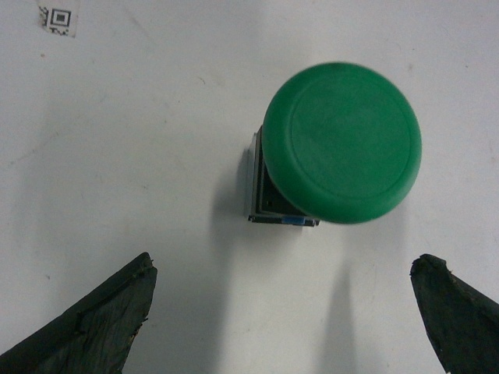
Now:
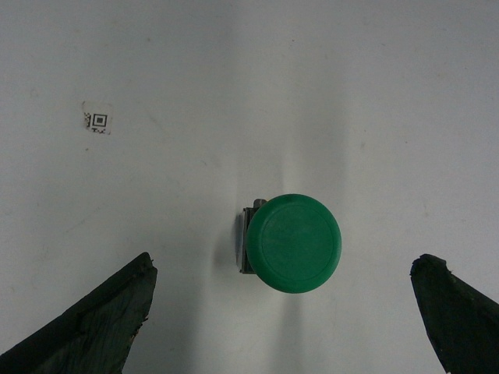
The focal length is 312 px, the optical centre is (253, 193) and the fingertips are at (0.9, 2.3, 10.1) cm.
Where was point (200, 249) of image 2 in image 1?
[195, 193]
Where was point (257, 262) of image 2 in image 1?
[283, 166]
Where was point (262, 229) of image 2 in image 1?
[291, 110]
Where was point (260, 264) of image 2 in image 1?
[287, 171]
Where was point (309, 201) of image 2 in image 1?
[369, 73]
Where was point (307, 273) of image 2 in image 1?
[369, 188]
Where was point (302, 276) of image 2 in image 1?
[360, 193]
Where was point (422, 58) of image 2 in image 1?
out of view
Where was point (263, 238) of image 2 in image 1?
[292, 124]
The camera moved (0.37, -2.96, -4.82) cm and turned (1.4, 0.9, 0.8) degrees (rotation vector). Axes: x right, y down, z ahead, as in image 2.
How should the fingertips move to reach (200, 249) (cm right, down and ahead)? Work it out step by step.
In image 1: (195, 193)
Lens distortion: small
Corrected for the turn = (195, 193) rotated by (-1.4, -0.9, -0.8) degrees = (190, 201)
Parallax in y = 201 − 249 = -48 px
Pixels from centre = 201 − 193 = 8 px
Depth = (focal length × move down − pixels from centre × move ahead) / parallax = (312 × (-2.96) − 8 × (-4.82)) / (-48) = (-923.52 − (-38.56)) / (-48) = -884.96 / (-48) = 18.4 cm
Right of the camera = (x − centre x) × depth / focal length = (200 − 253) × 18.4 / 312 = -3.1 cm
Down from the camera = (y − centre y) × depth / focal length = (249 − 193) × 18.4 / 312 = 3.3 cm
Offset = (right, down, depth) − fingertips = (-3.1, 3.3, 18.4) − (0.9, 2.3, 10.1) = (-4.0, 1.0, 8.3) cm
Is that point where the fingertips would close? no
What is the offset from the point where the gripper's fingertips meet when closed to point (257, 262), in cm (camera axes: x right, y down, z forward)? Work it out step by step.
In image 1: (283, 166)
Lens distortion: small
Corrected for the turn = (283, 166) rotated by (-1.4, -0.9, -0.8) degrees = (278, 173)
Parallax in y = 173 − 262 = -89 px
Pixels from centre = 173 − 193 = -20 px
Depth = (focal length × move down − pixels from centre × move ahead) / parallax = (312 × (-2.96) − (-20) × (-4.82)) / (-89) = (-923.52 − 96.4) / (-89) = -1019.92 / (-89) = 11.5 cm
Right of the camera = (x − centre x) × depth / focal length = (257 − 253) × 11.5 / 312 = 0.1 cm
Down from the camera = (y − centre y) × depth / focal length = (262 − 193) × 11.5 / 312 = 2.5 cm
Offset = (right, down, depth) − fingertips = (0.1, 2.5, 11.5) − (0.9, 2.3, 10.1) = (-0.8, 0.2, 1.4) cm
Is that point where the fingertips would close? maybe
